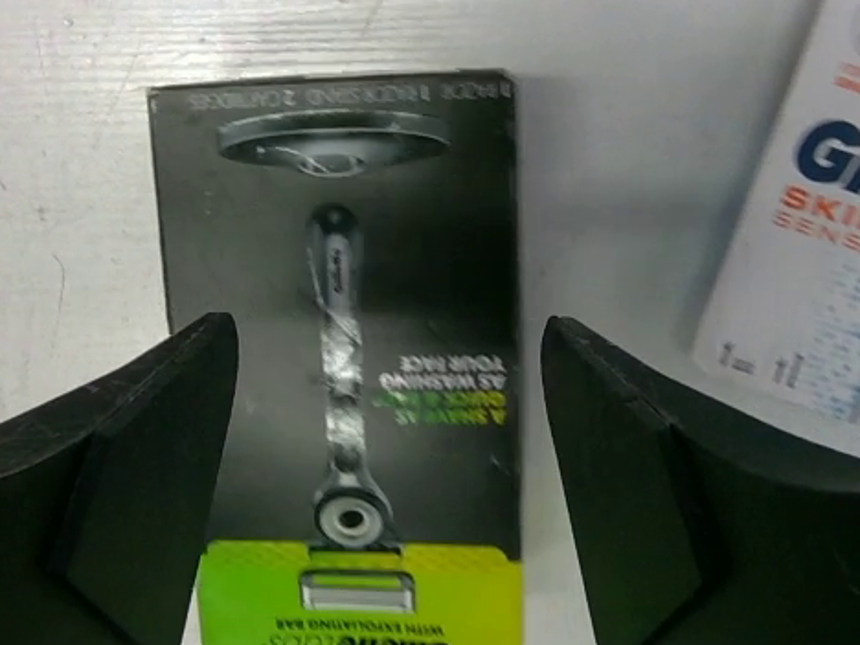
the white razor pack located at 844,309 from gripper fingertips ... 0.153 meters
